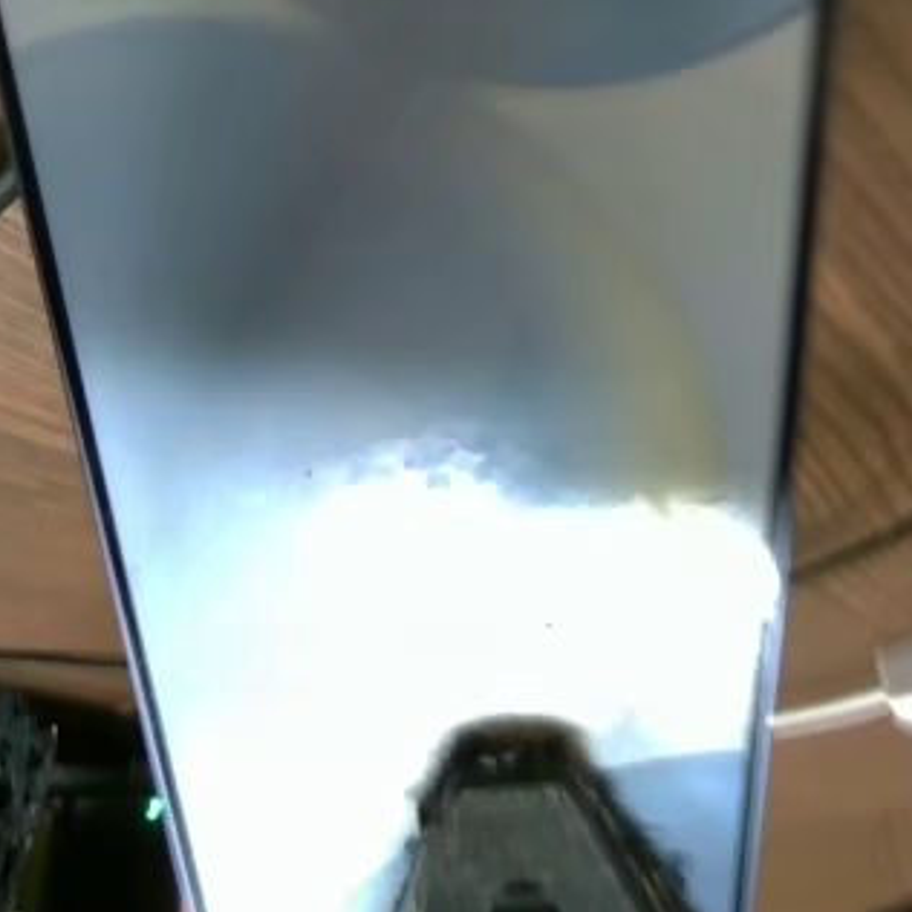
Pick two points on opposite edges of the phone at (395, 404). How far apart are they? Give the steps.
Actual size ≈ 7.2 cm
Opposite edges: (73, 404), (789, 404)
Apparent size = 789 - 73 = 716 px
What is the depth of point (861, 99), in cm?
15.6
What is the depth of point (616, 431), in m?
0.095
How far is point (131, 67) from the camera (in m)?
0.081
